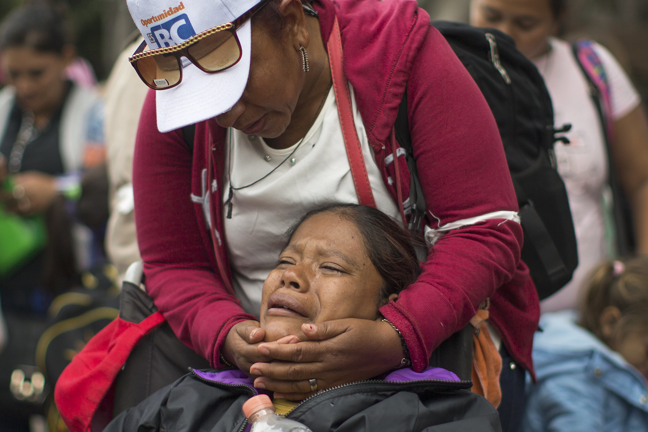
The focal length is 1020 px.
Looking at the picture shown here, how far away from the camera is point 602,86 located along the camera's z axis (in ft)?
11.2

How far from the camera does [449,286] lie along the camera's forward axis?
6.85 ft

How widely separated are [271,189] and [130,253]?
1101 mm

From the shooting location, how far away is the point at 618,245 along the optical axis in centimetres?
352

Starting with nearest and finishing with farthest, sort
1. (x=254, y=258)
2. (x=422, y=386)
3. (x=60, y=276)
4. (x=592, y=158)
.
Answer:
1. (x=422, y=386)
2. (x=254, y=258)
3. (x=592, y=158)
4. (x=60, y=276)

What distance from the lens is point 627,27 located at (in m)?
11.0

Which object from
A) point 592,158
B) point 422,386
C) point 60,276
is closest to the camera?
point 422,386

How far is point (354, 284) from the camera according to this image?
7.00 feet

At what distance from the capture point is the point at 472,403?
2.00m

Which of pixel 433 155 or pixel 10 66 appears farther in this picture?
pixel 10 66

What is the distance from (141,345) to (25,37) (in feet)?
9.05

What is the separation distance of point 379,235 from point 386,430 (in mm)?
455

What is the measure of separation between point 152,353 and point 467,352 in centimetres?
73

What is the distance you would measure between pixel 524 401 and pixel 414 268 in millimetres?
652

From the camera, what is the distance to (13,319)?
14.7 ft

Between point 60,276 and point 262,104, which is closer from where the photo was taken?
point 262,104

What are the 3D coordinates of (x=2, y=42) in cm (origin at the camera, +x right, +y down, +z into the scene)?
(-149, -80, 481)

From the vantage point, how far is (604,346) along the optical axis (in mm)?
3088

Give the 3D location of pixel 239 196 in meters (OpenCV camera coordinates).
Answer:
(-0.19, -0.04, 2.32)

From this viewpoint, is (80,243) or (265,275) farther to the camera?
(80,243)

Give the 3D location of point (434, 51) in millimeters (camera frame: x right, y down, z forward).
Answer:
(242, -359, 2258)

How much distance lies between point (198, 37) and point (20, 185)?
8.70ft

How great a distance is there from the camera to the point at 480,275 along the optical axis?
2.12 m
